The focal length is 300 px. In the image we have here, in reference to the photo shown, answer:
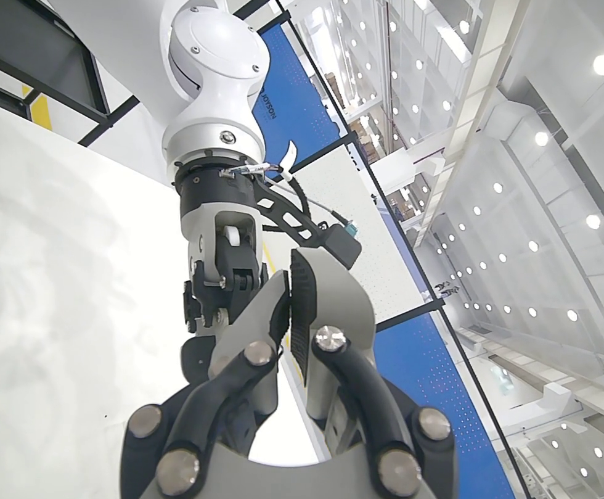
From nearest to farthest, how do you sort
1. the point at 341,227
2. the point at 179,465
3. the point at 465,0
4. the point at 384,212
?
the point at 179,465 < the point at 341,227 < the point at 384,212 < the point at 465,0

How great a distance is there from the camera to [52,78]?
660 millimetres

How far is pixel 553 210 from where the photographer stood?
2.96m

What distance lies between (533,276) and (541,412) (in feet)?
5.25

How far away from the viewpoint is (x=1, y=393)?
22.5 cm

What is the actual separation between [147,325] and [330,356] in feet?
1.25

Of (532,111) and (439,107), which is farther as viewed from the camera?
(439,107)

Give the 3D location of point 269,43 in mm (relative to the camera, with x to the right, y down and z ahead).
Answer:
(-180, -1119, 1595)

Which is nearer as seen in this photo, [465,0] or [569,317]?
[465,0]

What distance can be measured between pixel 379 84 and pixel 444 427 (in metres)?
4.97

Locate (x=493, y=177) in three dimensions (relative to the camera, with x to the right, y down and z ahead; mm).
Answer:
(2340, -885, 3636)

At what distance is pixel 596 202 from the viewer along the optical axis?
8.230ft

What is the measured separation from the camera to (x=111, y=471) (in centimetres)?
27.7

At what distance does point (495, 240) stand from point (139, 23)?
4921mm

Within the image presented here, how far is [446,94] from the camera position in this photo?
133.58 inches

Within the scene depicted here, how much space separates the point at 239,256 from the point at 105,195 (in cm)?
34.2

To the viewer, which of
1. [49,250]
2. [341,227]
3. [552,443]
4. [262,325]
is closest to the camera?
[262,325]

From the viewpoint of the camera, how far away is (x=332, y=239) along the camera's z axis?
0.25 metres

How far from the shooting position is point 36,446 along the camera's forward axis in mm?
231

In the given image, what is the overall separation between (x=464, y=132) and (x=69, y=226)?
3.84m

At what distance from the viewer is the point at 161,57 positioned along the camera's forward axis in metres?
0.20

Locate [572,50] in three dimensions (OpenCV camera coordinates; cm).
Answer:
(200.0, -146.7, 203.6)

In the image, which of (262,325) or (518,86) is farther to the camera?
(518,86)
